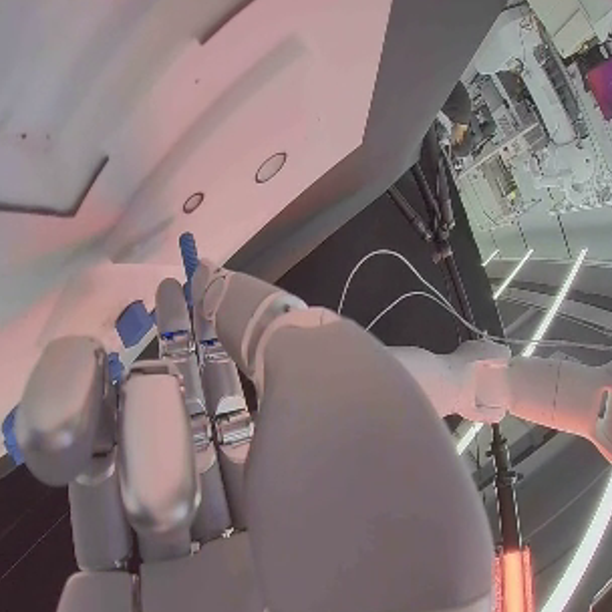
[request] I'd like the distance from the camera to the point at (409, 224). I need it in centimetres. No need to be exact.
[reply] 71 centimetres
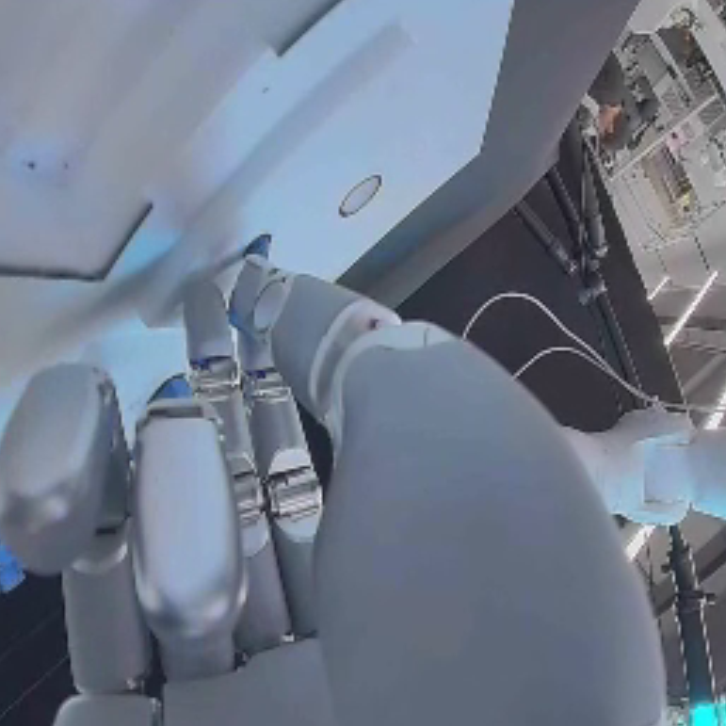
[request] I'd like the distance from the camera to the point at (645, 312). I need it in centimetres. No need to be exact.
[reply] 124 centimetres
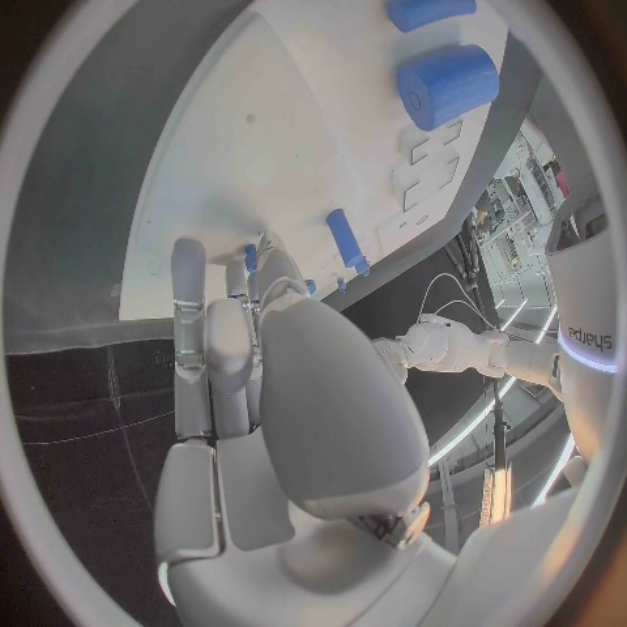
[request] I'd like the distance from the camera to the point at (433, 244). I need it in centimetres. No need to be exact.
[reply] 48 centimetres
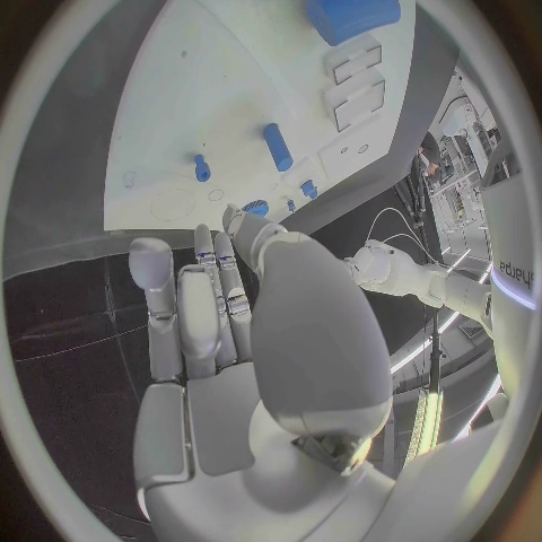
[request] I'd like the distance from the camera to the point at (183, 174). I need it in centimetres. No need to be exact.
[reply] 14 centimetres
